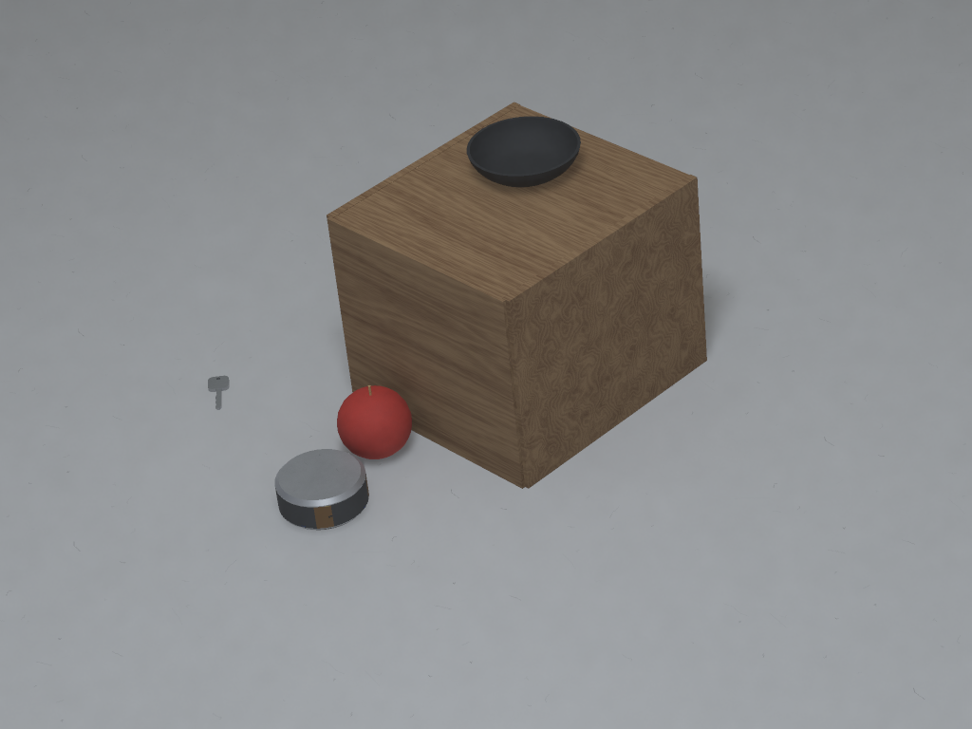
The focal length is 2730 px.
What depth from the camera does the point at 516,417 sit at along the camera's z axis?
2.497 m

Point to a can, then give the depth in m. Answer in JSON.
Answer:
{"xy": [322, 489], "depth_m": 2.513}

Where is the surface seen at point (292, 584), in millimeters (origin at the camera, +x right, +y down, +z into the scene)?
(-174, 198, 2461)

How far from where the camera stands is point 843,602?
7.787 feet

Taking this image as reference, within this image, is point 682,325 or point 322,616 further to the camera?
point 682,325

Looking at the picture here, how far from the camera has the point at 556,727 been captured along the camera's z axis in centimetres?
227.8

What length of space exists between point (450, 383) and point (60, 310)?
0.522 metres

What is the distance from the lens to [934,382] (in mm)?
2620

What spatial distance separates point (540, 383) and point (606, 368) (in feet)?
0.303

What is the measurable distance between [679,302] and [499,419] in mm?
226

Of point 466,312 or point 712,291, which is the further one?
point 712,291

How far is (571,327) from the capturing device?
2501 millimetres

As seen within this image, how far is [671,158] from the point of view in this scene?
2994 mm

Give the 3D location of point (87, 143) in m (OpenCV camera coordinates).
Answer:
(-0.456, -0.253, 3.134)

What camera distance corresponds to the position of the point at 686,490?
8.266 feet

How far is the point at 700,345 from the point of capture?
2665mm

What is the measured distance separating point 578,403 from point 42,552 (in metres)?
0.516

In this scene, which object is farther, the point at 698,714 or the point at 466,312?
the point at 466,312
